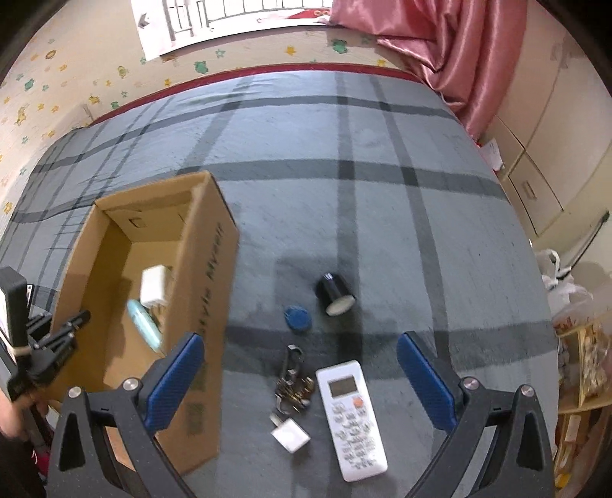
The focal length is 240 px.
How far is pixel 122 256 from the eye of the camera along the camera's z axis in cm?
31.0

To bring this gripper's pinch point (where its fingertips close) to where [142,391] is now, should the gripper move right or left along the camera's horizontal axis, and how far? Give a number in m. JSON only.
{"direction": "left", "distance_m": 0.057}

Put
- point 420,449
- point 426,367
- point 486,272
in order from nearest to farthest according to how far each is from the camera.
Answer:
point 426,367 → point 420,449 → point 486,272

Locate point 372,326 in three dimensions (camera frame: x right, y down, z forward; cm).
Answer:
(8.0, 6.8, 25.4)

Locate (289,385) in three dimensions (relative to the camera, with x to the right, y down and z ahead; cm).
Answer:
(-1.3, 12.6, 22.7)

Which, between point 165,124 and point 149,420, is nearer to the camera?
point 149,420

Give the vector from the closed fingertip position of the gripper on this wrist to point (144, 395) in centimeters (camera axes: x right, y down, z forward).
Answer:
(-5.5, 0.8, -7.1)

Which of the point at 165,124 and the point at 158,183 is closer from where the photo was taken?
the point at 158,183

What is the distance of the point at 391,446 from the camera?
18.5cm

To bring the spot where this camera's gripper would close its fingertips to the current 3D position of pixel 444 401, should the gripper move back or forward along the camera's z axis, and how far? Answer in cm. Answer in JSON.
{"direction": "back", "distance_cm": 6.8}

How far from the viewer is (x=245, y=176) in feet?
1.257

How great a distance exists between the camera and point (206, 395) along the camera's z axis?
191 mm

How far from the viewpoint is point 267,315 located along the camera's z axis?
268 millimetres

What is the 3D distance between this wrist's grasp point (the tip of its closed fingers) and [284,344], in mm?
134

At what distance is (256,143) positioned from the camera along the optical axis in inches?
16.90

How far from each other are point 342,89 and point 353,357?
67.4cm

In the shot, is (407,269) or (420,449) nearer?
(420,449)

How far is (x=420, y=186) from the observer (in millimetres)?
354

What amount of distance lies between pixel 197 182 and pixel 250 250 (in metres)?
0.118

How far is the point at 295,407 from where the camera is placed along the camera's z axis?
0.718ft

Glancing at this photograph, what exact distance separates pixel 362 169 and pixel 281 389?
0.354 meters

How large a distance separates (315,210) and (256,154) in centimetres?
18.7

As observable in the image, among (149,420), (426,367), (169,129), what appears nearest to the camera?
(149,420)

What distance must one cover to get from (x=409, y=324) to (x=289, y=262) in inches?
6.53

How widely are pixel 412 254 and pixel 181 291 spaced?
0.275 m

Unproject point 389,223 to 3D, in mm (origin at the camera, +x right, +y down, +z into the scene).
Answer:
(125, -61, 319)

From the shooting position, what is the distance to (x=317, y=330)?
25.8cm
